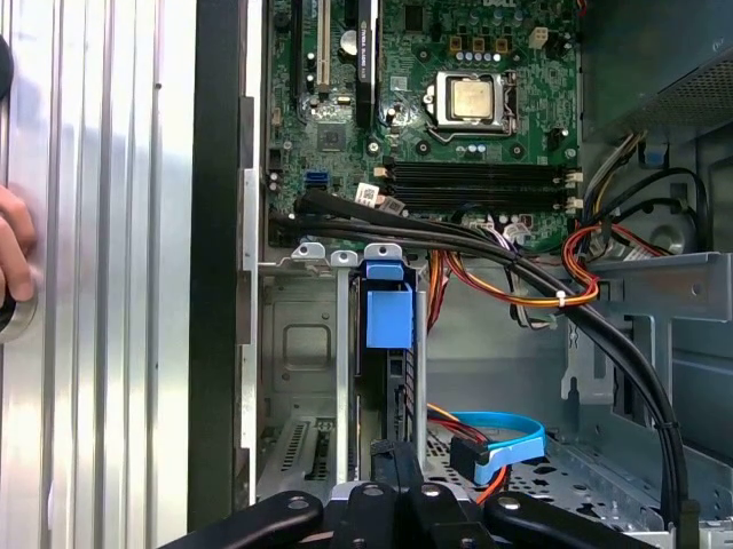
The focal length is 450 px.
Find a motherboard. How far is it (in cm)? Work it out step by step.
Location: (431, 109)
Edges: (268, 124), (576, 124)
Apparent size = 576 − 268 = 308 px
Physical size ≈ 24.4 cm
Distance = focal length × physical size ÷ apparent size = 450 × 24.4 ÷ 308 = 35.6 cm
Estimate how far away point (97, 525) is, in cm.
35.1
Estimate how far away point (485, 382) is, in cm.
36.5
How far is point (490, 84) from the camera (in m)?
0.35
